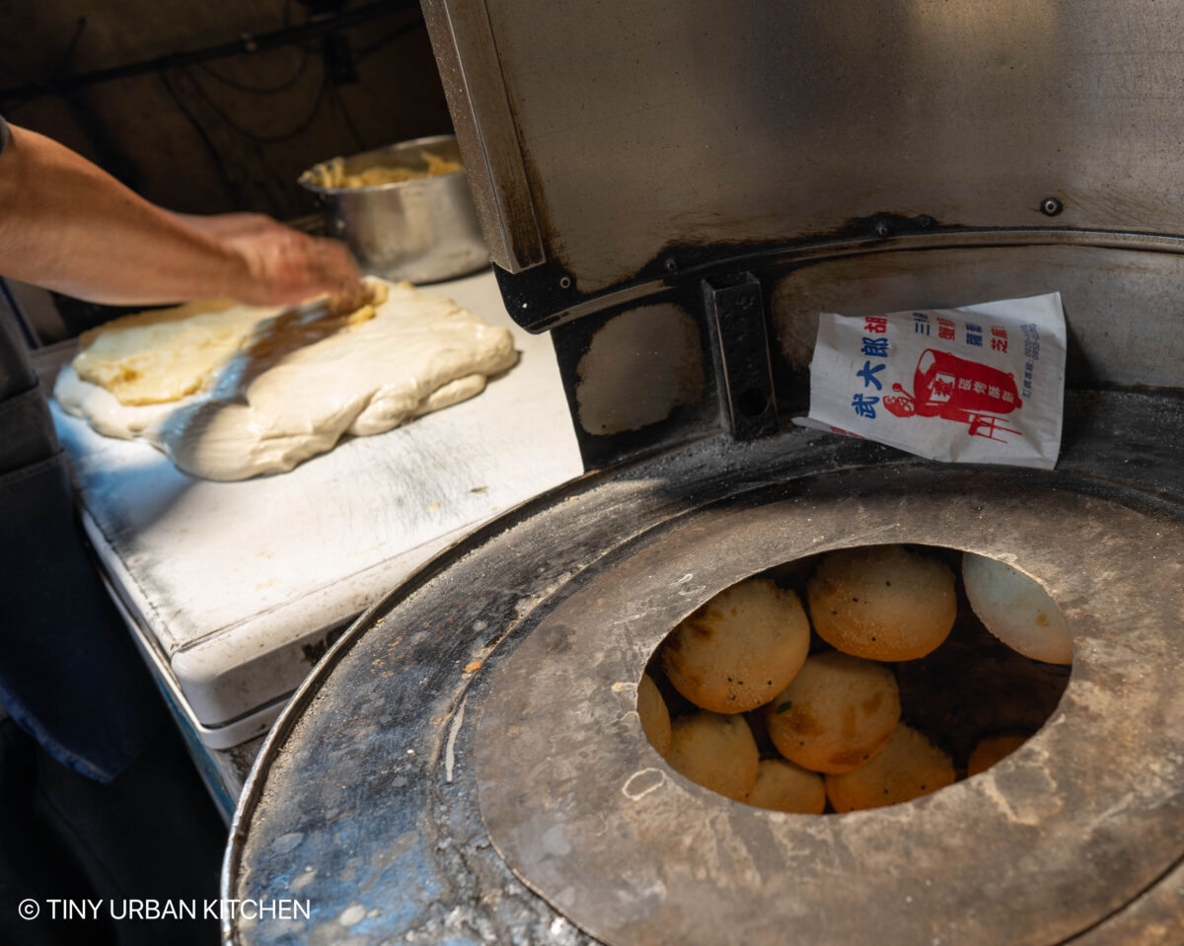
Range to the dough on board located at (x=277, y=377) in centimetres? 115.9 centimetres
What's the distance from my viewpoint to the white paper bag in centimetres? 81.8 centimetres
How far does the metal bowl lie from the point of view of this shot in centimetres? 134.9 centimetres
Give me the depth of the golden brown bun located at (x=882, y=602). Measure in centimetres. 79.7 centimetres
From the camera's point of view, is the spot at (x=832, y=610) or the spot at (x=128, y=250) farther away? the spot at (x=128, y=250)
